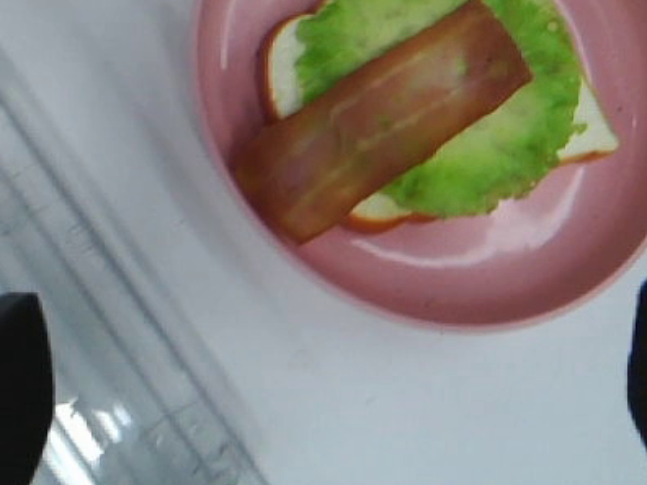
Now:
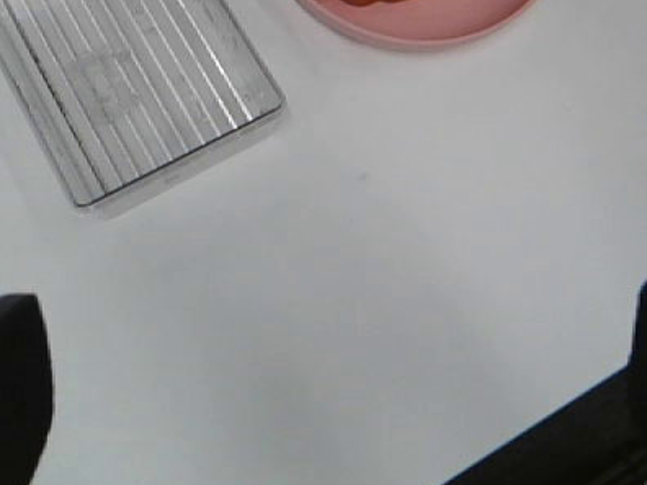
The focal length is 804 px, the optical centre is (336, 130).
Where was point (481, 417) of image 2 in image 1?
out of view
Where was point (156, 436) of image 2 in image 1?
out of view
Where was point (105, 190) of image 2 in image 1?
out of view
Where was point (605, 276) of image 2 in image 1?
out of view
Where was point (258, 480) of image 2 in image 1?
out of view
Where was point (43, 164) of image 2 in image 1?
out of view
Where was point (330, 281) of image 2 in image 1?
out of view
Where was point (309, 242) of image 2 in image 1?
out of view
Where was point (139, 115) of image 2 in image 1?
out of view
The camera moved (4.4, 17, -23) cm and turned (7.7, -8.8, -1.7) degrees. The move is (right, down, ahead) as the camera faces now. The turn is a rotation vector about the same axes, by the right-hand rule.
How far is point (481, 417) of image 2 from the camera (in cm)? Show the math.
Same point in image 1: out of view, so can't triangulate
Depth ≈ 45.7 cm
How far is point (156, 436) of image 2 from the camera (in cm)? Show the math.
Same point in image 1: out of view, so can't triangulate
Depth ≈ 44.0 cm
